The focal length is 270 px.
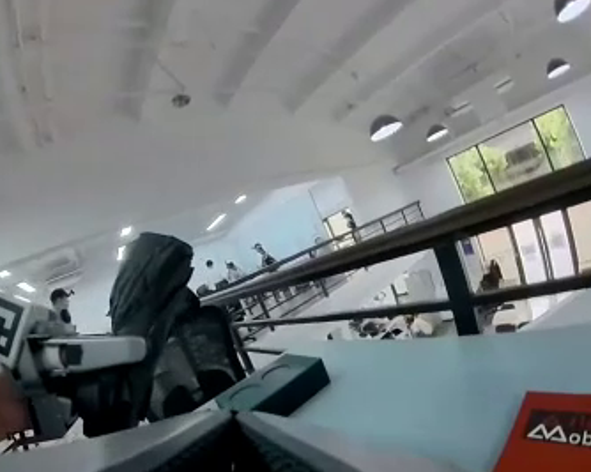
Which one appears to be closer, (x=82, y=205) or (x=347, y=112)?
(x=82, y=205)

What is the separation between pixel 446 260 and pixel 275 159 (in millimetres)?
4234

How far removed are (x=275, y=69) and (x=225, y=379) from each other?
14.130ft

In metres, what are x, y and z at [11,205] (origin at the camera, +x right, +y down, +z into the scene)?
(-3.022, -0.484, 1.932)

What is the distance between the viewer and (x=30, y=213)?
2.07m

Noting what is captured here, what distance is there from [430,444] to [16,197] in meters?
3.73

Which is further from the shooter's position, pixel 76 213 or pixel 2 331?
pixel 76 213

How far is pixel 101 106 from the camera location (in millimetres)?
2582

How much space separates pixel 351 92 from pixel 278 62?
1.73 metres

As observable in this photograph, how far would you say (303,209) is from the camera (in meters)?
5.76

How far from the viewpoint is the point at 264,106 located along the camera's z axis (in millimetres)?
4615

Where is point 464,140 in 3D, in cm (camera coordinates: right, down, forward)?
(381.2, -219.4, 572.7)

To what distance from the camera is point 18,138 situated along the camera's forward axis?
1.93 metres

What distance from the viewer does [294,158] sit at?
16.131 ft

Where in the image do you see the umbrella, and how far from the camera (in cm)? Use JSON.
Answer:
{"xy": [154, 304], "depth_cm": 23.6}

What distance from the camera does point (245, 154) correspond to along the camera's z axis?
423.2 cm

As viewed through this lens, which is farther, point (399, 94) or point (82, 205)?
point (399, 94)

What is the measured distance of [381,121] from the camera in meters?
3.96
